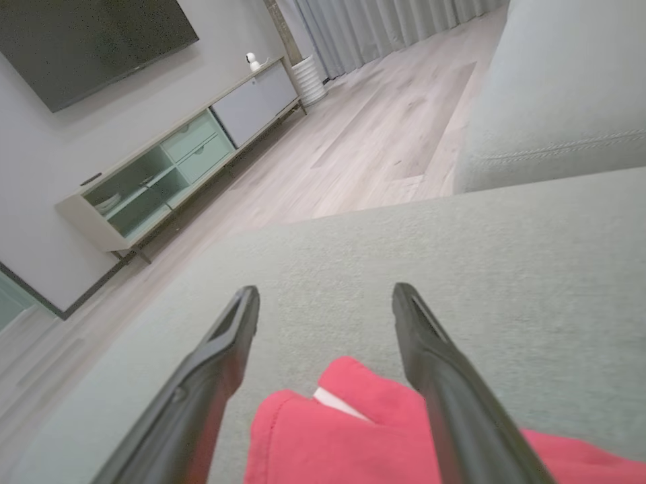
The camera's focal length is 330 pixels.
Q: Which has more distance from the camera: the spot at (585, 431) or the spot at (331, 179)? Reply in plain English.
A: Ranking the spot at (331, 179) and the spot at (585, 431) by depth, the farther comes out as the spot at (331, 179).
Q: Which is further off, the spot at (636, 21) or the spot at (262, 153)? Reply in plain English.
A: Between the spot at (636, 21) and the spot at (262, 153), the more distant from the lens is the spot at (262, 153).
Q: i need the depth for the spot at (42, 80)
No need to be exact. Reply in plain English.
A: Seen from the camera, the spot at (42, 80) lies at a depth of 1.7 metres.
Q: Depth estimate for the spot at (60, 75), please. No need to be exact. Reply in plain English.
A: The depth at the spot at (60, 75) is 1.8 metres.
